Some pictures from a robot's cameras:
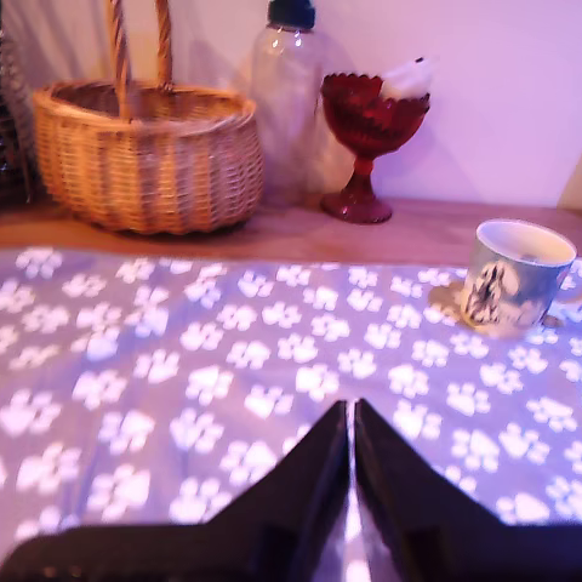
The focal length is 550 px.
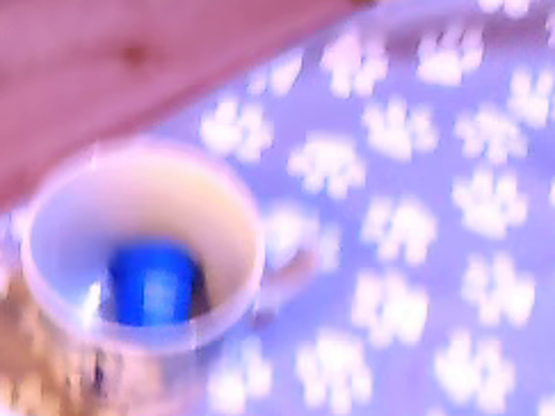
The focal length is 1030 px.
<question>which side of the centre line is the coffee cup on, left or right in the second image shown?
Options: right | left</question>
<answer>left</answer>
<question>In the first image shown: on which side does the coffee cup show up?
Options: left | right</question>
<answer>right</answer>
